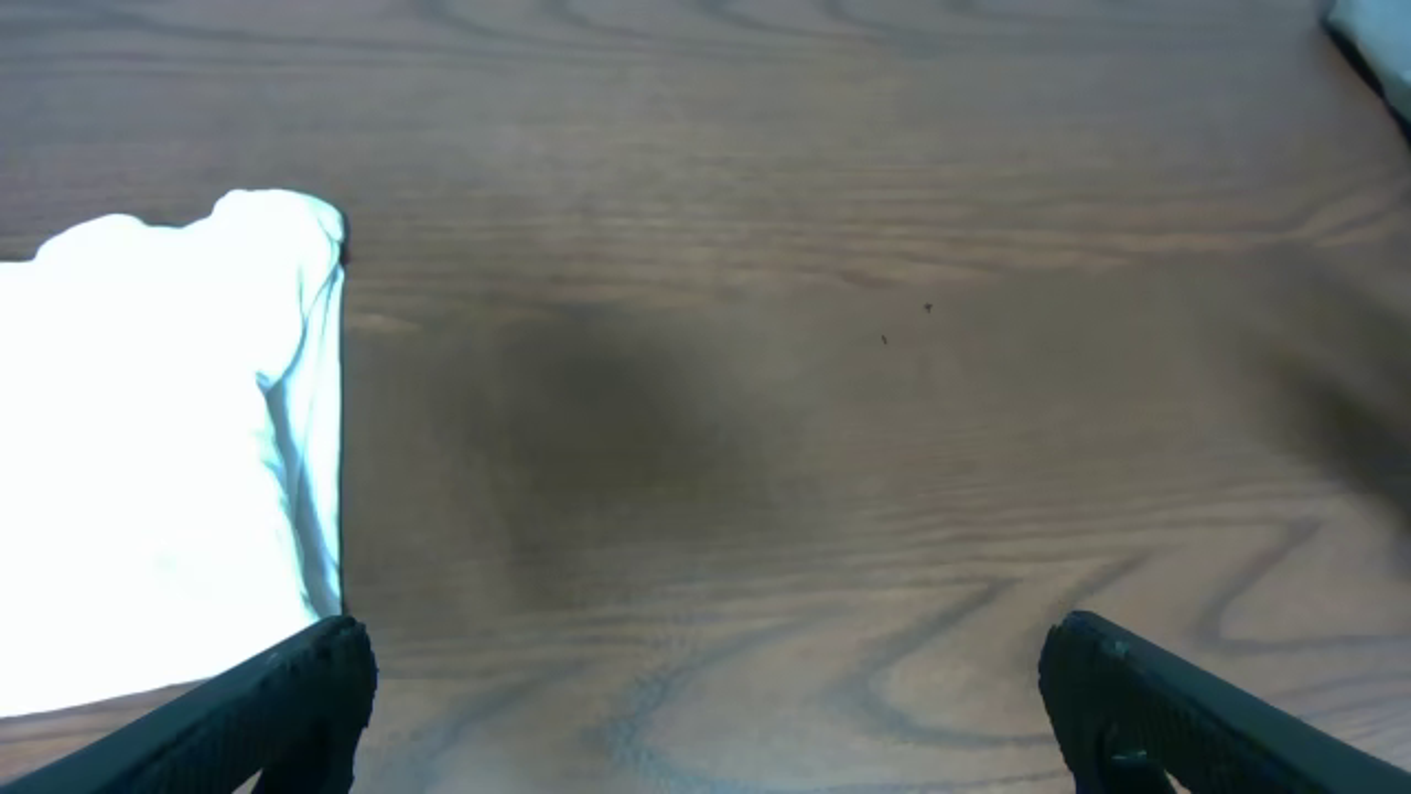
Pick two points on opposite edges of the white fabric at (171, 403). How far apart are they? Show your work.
Actual span: about 21.2 cm
Edge pixels: (171, 230), (171, 682)
Apparent span = 682 - 230 = 452 px
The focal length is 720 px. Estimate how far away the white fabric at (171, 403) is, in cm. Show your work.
Depth = focal length * actual span / apparent span = 720 * 21.2 / 452 = 33.8 cm
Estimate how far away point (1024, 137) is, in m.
0.50
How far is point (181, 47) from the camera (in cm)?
44.0
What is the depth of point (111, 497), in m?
0.30
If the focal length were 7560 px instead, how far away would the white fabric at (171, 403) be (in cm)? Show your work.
Depth = focal length * actual span / apparent span = 7560 * 21.2 / 452 = 354.6 cm
